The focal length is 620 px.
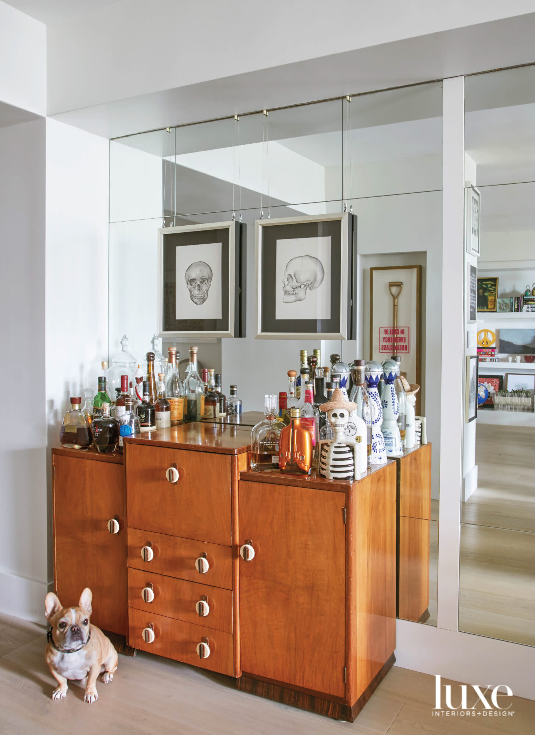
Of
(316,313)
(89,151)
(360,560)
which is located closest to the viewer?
(360,560)

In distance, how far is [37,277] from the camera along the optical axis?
277 centimetres

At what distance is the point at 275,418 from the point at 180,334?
0.86 m

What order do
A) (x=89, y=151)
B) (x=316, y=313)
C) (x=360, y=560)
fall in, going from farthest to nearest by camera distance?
(x=89, y=151) → (x=316, y=313) → (x=360, y=560)

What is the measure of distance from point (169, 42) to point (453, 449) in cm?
193

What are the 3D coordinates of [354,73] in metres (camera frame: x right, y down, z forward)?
(0.32, -1.06, 2.24)

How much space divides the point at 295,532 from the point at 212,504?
320 mm

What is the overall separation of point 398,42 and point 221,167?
969mm

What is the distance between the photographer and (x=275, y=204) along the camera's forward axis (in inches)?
102

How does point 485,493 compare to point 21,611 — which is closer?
point 485,493

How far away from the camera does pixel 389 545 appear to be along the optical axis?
7.50ft

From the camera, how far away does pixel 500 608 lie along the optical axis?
2.19 meters

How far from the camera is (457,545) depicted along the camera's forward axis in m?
2.28

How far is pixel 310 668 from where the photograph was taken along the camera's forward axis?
6.81 feet

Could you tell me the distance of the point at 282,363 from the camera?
103 inches

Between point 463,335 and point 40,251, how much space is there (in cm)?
184

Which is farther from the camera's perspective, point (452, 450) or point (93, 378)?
point (93, 378)

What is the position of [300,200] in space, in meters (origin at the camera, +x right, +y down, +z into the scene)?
(0.14, -0.68, 2.53)

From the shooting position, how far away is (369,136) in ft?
7.96

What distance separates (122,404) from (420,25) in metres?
1.74

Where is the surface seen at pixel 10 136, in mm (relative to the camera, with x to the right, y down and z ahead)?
(-1182, -1061, 2844)

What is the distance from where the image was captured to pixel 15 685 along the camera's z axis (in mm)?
2305
